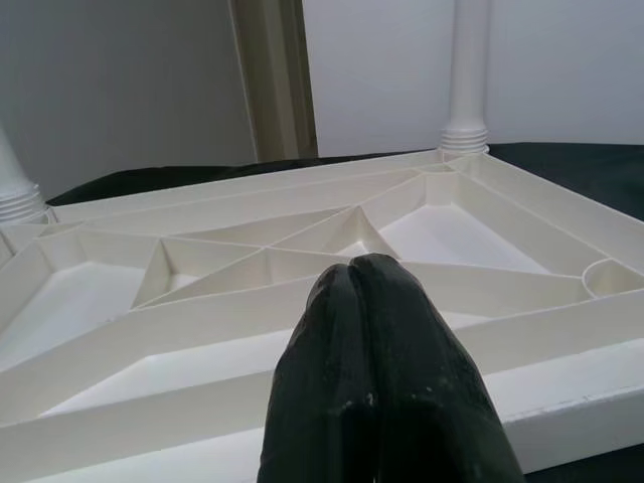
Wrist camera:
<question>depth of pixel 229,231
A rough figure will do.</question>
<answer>About 0.33 m.</answer>
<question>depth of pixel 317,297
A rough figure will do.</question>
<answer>About 0.08 m.</answer>
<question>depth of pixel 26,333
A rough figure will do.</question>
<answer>About 0.26 m.</answer>
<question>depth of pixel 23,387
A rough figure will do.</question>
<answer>About 0.19 m.</answer>
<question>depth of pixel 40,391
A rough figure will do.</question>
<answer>About 0.20 m.</answer>
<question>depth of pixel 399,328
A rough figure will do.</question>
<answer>About 0.07 m.</answer>
